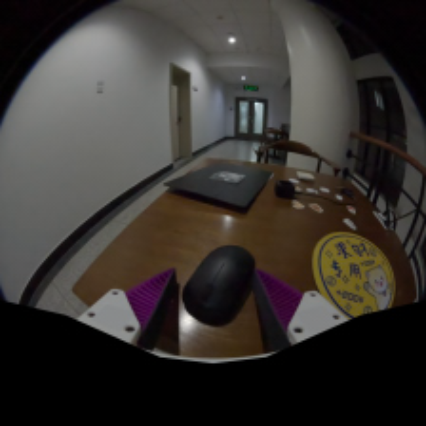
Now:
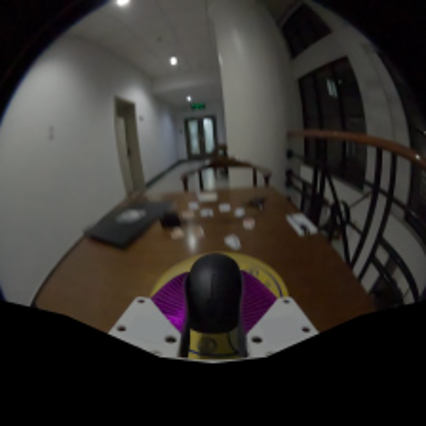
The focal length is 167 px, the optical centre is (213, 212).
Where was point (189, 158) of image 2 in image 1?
[236, 136]
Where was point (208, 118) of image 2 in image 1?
[259, 101]
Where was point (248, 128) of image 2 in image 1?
[315, 118]
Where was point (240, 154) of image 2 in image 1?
[304, 142]
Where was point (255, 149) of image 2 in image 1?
[320, 140]
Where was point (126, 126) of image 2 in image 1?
[179, 94]
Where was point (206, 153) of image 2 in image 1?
[254, 134]
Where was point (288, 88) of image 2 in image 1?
[352, 92]
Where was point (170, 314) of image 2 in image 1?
on the gripper
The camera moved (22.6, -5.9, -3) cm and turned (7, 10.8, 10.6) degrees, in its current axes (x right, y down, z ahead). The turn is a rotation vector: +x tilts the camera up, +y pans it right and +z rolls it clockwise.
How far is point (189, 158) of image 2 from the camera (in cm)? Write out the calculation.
In image 1: (236, 136)
Lens distortion: too large to triangulate
Depth by eye ≈ 702.5 cm
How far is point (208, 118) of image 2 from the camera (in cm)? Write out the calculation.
In image 1: (259, 101)
Lens distortion: too large to triangulate
Depth by eye ≈ 626.2 cm
